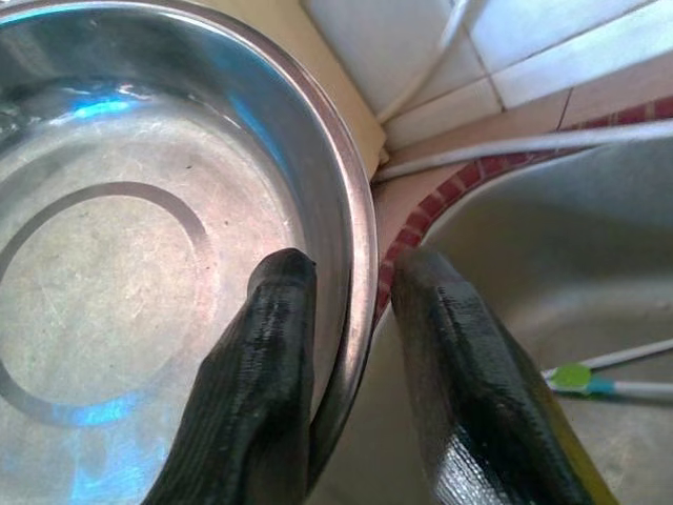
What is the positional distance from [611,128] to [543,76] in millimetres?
102

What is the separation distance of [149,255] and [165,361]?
3.6 centimetres

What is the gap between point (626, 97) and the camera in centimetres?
28.5

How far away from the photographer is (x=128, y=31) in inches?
5.21

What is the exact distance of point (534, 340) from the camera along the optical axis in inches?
14.25

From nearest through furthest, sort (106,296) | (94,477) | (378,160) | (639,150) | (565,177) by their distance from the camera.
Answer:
(94,477) → (106,296) → (639,150) → (565,177) → (378,160)

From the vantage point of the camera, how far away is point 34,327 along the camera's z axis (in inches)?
5.13

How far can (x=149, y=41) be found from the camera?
13.3cm

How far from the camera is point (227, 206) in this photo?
0.140 metres

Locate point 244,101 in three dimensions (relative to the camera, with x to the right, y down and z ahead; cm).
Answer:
(-2.9, -4.6, 13.1)

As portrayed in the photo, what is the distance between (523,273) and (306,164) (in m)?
0.292

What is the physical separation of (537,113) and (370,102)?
172mm

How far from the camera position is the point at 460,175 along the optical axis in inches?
13.72

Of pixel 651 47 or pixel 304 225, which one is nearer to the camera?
pixel 304 225

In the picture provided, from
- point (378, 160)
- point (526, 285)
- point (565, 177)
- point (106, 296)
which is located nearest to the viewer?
point (106, 296)

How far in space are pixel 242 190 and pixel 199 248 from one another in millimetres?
24

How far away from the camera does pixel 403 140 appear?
1.502 feet

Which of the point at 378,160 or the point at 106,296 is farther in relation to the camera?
the point at 378,160

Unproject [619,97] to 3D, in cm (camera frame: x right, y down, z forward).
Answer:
(19.8, -10.4, 28.9)

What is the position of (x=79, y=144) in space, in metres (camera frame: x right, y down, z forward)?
(-0.094, -0.037, 0.151)

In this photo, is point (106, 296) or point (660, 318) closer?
point (106, 296)

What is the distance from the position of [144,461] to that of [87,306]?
5.2cm

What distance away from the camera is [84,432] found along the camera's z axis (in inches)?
4.68
